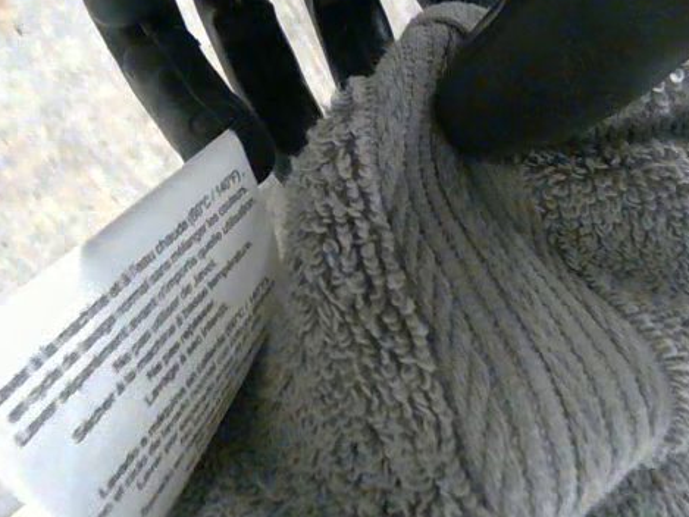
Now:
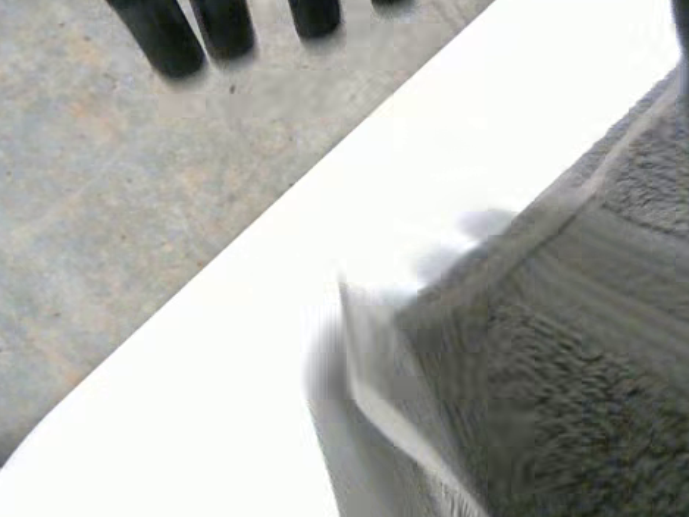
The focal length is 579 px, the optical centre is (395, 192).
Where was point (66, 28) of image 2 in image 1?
[99, 189]
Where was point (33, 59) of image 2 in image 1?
[66, 212]
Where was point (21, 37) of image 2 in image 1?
[60, 194]
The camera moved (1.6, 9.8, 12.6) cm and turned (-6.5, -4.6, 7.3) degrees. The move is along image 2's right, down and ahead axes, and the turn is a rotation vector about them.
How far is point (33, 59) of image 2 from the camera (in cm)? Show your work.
Same point in image 1: (66, 212)
Lens distortion: small
Without the rotation = (66, 212) rotated by (6.5, 4.6, -7.3) degrees = (126, 184)
Parallax in y = 184 - 59 = 125 px
Pixels from centre = 184 - 192 = -8 px
Depth = (focal length · move down - pixels from centre · move ahead) / parallax = (579 · 9.8 - (-8) · 12.6) / 125 = (5674.2 - (-100.8)) / 125 = 5775 / 125 = 46.2 cm
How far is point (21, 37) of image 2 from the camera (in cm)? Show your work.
Same point in image 1: (60, 194)
Lens distortion: small
Without the rotation = (60, 194) rotated by (6.5, 4.6, -7.3) degrees = (117, 168)
Parallax in y = 168 - 37 = 131 px
Pixels from centre = 168 - 192 = -24 px
Depth = (focal length · move down - pixels from centre · move ahead) / parallax = (579 · 9.8 - (-24) · 12.6) / 131 = (5674.2 - (-302.4)) / 131 = 5976.6 / 131 = 45.6 cm
